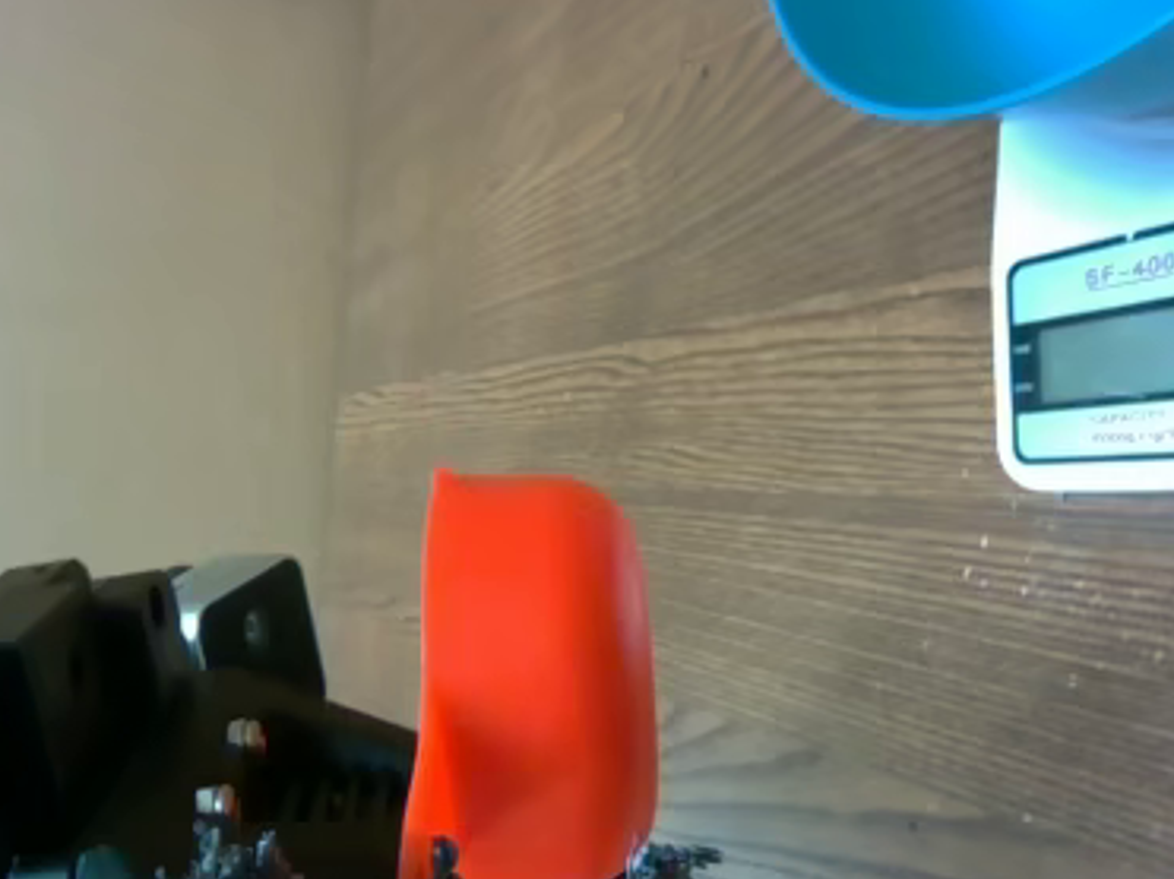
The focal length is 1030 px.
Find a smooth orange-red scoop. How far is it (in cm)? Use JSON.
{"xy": [530, 785], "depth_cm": 13.0}
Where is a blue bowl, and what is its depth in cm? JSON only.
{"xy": [931, 39], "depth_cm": 24.8}
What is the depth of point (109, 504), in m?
0.86
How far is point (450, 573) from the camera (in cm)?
13.4
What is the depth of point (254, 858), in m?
0.09
